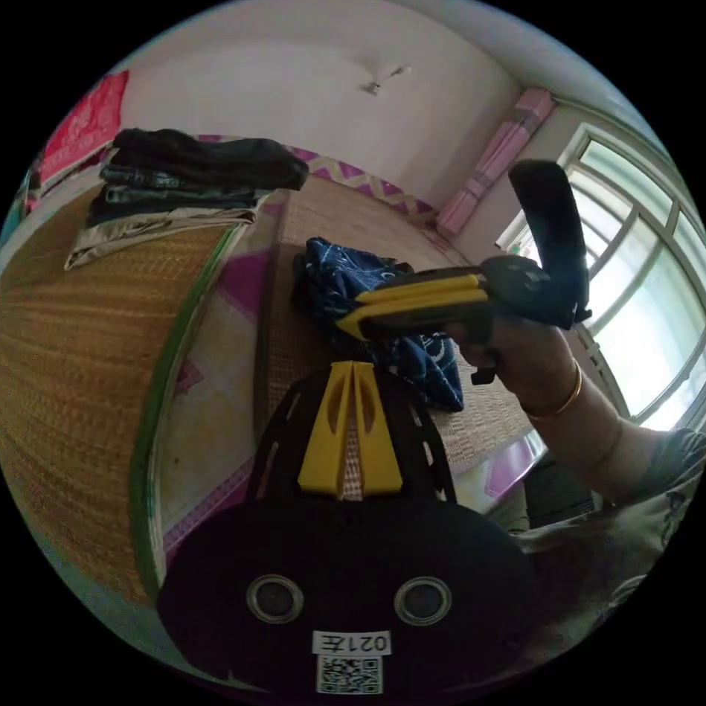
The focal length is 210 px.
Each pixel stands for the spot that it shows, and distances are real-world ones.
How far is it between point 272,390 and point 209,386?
0.087m

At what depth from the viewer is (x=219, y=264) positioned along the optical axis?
34.4 cm

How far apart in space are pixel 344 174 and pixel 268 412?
2.393 metres

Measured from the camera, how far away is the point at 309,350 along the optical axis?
315 millimetres

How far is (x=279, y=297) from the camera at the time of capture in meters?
0.357

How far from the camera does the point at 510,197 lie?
1.411m

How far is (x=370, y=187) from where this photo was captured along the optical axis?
6.062 ft

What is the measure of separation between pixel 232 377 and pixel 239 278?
0.222 m

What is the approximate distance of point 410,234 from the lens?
1.253m

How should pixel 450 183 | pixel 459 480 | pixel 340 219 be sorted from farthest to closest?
pixel 450 183, pixel 340 219, pixel 459 480

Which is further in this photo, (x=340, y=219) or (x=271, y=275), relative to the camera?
(x=340, y=219)

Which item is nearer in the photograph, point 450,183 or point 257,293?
point 257,293

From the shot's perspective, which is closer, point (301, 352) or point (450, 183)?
point (301, 352)

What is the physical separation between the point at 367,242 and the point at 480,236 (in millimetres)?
1846

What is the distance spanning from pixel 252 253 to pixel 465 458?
2.026 ft

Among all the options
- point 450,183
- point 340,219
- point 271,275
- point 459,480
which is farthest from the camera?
point 450,183

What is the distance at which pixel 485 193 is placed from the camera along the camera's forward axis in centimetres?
163.5

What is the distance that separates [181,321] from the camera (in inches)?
9.23

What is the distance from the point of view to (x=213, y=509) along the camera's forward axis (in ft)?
0.491

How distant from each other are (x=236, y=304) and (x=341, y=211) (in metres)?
0.882

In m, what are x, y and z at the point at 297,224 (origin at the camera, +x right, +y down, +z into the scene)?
(-0.182, -0.416, 0.595)

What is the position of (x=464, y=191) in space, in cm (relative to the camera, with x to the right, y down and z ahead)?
(121.0, -179.0, 171.1)

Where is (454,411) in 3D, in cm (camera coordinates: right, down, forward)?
(19.7, 11.3, 36.8)
